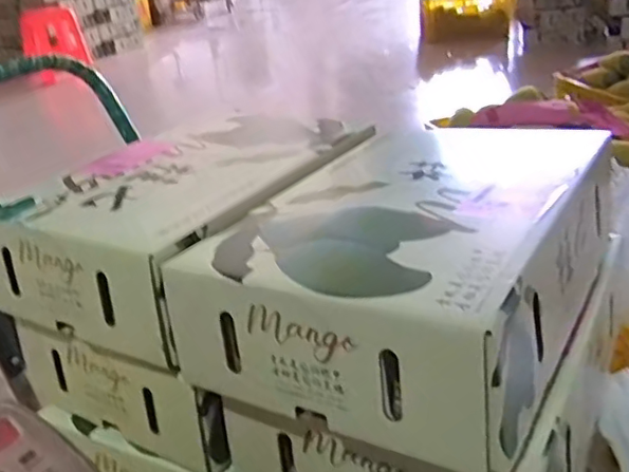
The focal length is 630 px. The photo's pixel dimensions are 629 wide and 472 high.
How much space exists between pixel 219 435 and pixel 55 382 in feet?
0.792

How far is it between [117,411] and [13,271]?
0.596 ft

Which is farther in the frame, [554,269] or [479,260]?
[554,269]

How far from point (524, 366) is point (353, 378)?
12.1cm

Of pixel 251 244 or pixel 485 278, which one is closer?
pixel 485 278

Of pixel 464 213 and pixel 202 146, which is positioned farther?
pixel 202 146

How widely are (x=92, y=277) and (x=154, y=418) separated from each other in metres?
0.162

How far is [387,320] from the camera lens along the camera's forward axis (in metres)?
0.425

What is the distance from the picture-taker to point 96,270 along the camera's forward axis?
58.0cm

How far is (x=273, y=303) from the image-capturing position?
475 millimetres

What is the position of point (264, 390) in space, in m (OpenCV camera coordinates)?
(-0.040, 0.125, 0.516)

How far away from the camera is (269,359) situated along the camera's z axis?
49.8 cm

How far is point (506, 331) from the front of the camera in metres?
0.405

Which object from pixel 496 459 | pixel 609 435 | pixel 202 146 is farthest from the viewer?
pixel 202 146

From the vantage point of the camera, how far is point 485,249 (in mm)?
478

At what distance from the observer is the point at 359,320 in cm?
43.6

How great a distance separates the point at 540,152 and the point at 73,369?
592mm

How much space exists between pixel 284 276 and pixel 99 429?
360 millimetres

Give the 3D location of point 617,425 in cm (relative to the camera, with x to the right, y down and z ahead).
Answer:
(30.7, 19.1, 64.6)

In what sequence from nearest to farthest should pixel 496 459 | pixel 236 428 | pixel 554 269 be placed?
pixel 496 459 < pixel 554 269 < pixel 236 428

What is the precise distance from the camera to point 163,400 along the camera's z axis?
2.039 feet

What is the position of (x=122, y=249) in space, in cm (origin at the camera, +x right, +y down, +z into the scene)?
(-16.7, 1.2, 54.9)

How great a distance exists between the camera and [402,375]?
1.421 feet
